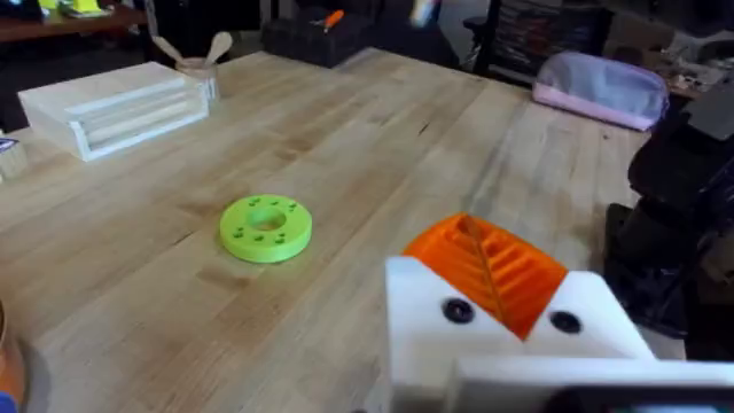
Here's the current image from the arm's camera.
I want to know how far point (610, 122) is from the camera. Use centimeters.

~78 cm

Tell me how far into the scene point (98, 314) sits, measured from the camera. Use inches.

~13 in

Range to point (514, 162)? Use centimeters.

~61 cm

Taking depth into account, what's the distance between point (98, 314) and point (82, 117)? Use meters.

~0.27 m

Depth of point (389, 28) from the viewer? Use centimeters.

~156 cm

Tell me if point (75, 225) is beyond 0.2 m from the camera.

yes

